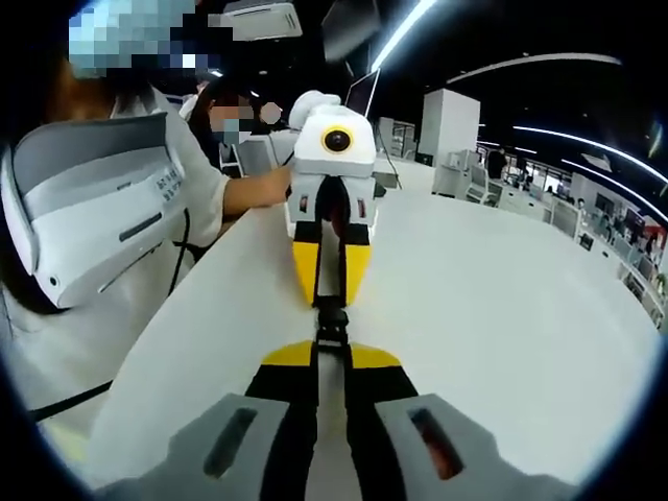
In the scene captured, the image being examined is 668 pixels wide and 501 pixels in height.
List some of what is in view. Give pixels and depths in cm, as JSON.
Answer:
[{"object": "buckle", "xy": [331, 321], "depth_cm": 14.6}]

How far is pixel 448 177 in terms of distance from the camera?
4089mm

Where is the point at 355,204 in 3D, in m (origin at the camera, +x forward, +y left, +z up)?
(0.197, -0.021, 0.042)

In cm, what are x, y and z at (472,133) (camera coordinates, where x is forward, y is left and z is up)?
(388.3, -328.8, 276.9)

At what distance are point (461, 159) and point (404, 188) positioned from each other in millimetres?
2553

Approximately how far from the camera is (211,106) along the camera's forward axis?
0.532 m

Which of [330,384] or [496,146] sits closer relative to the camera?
[330,384]

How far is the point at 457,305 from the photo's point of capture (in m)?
0.178

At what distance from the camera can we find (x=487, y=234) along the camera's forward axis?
37.1 cm

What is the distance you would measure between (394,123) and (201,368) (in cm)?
606.4

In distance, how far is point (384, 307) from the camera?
0.572ft

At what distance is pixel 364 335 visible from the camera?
0.480 feet

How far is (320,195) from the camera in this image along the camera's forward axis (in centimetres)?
20.9

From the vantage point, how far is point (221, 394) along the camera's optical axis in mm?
94

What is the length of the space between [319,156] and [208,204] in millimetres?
242

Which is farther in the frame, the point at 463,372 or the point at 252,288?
the point at 252,288

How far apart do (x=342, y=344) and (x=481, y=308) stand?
0.143 meters

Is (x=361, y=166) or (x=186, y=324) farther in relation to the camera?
(x=361, y=166)
